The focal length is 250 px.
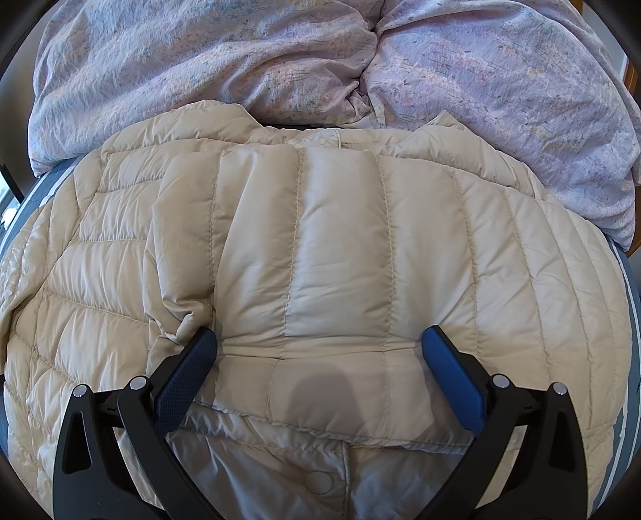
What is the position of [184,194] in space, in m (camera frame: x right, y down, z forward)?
(-0.066, -0.032, 0.104)

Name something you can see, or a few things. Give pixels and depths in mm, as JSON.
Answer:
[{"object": "jacket", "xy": [329, 248], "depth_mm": 104}, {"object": "lilac floral duvet", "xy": [281, 72], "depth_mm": 170}]

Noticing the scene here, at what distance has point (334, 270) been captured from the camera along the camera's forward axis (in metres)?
0.102

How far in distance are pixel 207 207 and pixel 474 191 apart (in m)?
0.159

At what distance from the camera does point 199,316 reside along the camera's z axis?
0.091 meters

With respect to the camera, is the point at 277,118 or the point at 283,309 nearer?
the point at 283,309

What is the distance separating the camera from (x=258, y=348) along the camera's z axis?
0.096 metres

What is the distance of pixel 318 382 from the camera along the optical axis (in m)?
0.087

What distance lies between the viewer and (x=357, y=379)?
88 mm

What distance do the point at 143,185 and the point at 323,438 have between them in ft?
0.571

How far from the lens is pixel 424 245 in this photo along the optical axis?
113 mm

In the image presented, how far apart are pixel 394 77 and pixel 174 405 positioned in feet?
0.908

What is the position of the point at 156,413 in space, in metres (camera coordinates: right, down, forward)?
(-0.050, 0.047, 0.052)

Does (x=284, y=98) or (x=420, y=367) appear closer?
(x=420, y=367)

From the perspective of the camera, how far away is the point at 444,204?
0.124m

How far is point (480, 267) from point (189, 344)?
0.147 meters

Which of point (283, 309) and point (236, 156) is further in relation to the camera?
point (236, 156)

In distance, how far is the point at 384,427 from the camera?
0.077m
